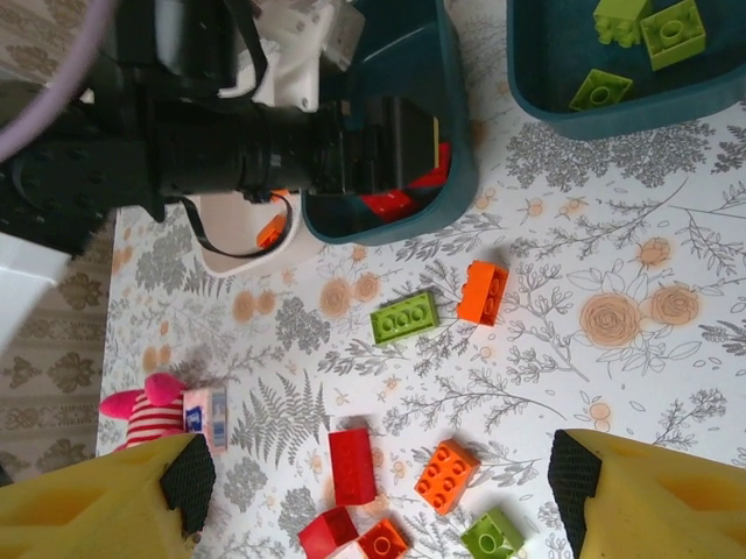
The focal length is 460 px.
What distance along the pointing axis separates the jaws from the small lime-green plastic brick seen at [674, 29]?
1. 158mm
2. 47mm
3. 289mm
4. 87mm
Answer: 3.
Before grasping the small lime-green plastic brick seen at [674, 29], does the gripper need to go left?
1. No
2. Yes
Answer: 1.
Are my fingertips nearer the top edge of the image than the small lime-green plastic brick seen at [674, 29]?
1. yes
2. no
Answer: 2.
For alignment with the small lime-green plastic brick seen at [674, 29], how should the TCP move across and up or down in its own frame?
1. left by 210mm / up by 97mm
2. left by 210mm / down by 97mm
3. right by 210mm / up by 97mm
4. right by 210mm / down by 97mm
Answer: 3.
